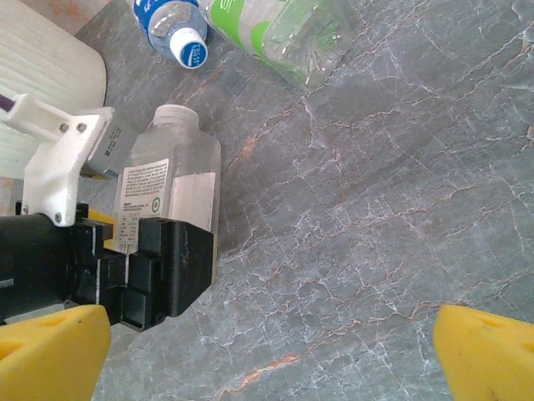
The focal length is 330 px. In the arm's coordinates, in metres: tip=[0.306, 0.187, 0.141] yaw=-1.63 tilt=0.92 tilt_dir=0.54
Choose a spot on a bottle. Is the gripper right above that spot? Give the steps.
Bottle: pixel (173, 24)
Spot straight below the gripper: (395, 302)
Error right in the image ≈ -0.161 m
Error up in the image ≈ 0.242 m
Image right, in the arm's axes = (cos(yaw), sin(yaw)) = (cos(-1.63), sin(-1.63)) = (-0.059, -0.998)
Image up, in the arm's axes = (-sin(yaw), cos(yaw)) = (0.998, -0.059)
Move = error right × image right + error up × image up = -0.161 × (-0.059, -0.998) + 0.242 × (0.998, -0.059) = (0.251, 0.146) m
New position = tip + move = (0.306, 0.187) + (0.251, 0.146) = (0.557, 0.333) m
Distance to move = √(0.251² + 0.146²) = 0.290 m
Lined up (within 0.02 m)? 0.290 ≥ 0.02, so no
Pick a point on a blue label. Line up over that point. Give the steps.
Blue label: pixel (193, 54)
Spot straight below the gripper: (395, 302)
Error right in the image ≈ -0.149 m
Error up in the image ≈ 0.216 m
Image right, in the arm's axes = (cos(yaw), sin(yaw)) = (cos(-1.63), sin(-1.63)) = (-0.059, -0.998)
Image up, in the arm's axes = (-sin(yaw), cos(yaw)) = (0.998, -0.059)
Move = error right × image right + error up × image up = -0.149 × (-0.059, -0.998) + 0.216 × (0.998, -0.059) = (0.224, 0.136) m
New position = tip + move = (0.306, 0.187) + (0.224, 0.136) = (0.530, 0.323) m
Distance to move = √(0.224² + 0.136²) = 0.262 m
Lined up before moving (within 0.02 m)? 0.262 ≥ 0.02, so no
